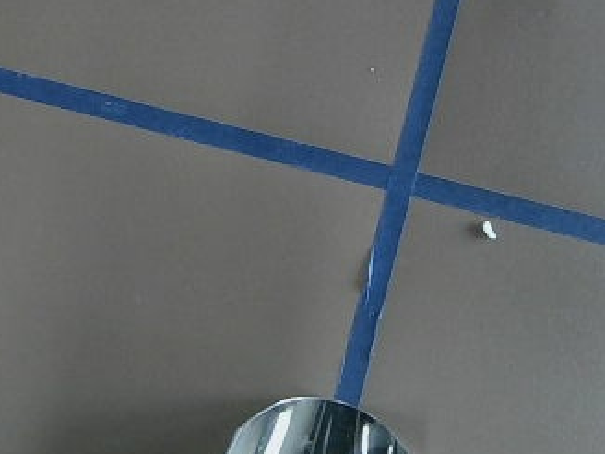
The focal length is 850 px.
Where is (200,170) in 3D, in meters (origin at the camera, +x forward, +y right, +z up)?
(0.345, -0.041, 0.023)

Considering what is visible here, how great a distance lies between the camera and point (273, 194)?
343 millimetres

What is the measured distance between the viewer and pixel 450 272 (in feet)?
1.113

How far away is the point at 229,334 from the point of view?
34.3 cm

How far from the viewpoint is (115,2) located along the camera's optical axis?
348 mm

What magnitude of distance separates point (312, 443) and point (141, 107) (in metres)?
0.148

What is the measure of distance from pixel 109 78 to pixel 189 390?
0.422ft

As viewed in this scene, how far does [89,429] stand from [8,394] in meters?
0.035

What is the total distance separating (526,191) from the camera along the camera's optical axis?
338 mm

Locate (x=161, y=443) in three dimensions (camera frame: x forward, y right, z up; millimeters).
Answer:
(344, -54, -83)

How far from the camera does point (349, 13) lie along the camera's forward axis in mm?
344

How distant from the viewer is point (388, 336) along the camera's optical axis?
34.0 centimetres

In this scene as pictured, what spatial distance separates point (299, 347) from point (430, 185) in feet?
0.270

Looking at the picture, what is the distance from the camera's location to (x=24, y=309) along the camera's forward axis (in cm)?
34.8

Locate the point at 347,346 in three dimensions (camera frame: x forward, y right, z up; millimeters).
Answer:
(341, 18, -46)

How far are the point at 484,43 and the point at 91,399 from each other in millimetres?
211

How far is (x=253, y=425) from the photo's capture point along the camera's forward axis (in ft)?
1.072
